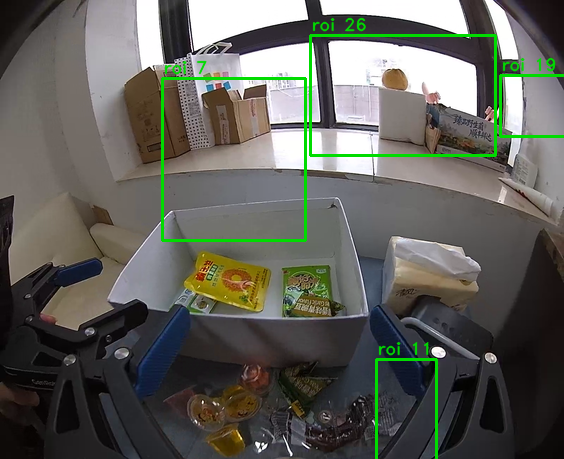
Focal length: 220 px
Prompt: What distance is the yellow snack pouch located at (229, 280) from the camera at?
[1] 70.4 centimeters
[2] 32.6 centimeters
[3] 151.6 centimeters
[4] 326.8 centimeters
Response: [2]

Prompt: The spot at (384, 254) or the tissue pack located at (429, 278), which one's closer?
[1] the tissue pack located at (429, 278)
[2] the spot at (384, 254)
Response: [1]

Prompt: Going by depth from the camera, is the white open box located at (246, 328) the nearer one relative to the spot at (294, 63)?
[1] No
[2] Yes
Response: [2]

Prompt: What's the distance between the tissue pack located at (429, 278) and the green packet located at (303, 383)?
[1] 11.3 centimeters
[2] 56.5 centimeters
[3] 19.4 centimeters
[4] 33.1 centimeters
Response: [3]

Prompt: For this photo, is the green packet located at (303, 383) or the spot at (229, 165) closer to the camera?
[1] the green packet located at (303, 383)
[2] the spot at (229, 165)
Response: [1]

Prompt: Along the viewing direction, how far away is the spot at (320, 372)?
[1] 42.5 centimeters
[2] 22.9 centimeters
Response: [2]

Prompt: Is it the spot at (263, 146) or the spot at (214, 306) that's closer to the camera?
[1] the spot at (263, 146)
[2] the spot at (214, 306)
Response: [2]

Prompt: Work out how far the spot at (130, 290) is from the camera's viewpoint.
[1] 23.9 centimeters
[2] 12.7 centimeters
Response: [1]

